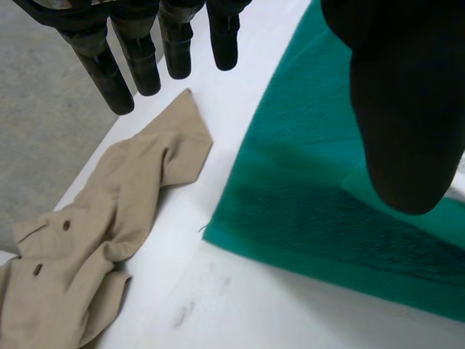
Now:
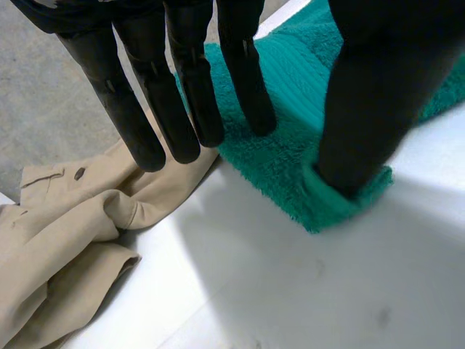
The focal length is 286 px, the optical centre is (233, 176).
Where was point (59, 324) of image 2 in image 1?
[100, 322]
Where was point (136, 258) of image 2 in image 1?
[131, 277]
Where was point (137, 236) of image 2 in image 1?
[126, 263]
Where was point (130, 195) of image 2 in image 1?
[112, 238]
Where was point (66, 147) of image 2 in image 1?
[32, 192]
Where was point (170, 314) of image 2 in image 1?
[156, 300]
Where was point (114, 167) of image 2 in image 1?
[95, 221]
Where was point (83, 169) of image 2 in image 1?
[68, 221]
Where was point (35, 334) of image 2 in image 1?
[90, 330]
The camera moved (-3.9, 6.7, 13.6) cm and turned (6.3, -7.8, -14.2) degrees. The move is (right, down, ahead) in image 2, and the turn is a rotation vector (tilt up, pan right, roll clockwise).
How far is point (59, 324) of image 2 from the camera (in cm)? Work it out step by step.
In image 1: (100, 322)
Lens distortion: small
With the camera's turn undone = (100, 322) rotated by (-6.3, 7.8, 14.2) degrees = (104, 320)
Shift in x = 104 - 59 = 45 px
Pixels from centre = 104 - 233 = -129 px
Depth = (focal length × move right - pixels from centre × move ahead) / shift = (286 × (-3.9) - (-129) × 13.6) / 45 = (-1115.4 - (-1754.4)) / 45 = 639 / 45 = 14.2 cm
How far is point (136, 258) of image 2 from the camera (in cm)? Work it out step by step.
In image 1: (131, 277)
Lens distortion: small
With the camera's turn undone = (131, 277) rotated by (-6.3, 7.8, 14.2) degrees = (145, 284)
Shift in y = 284 - 258 = 26 px
Pixels from centre = 284 - 176 = 108 px
Depth = (focal length × move down - pixels from centre × move ahead) / shift = (286 × 6.7 - 108 × 13.6) / 26 = (1916.2 - 1468.8) / 26 = 447.4 / 26 = 17.2 cm
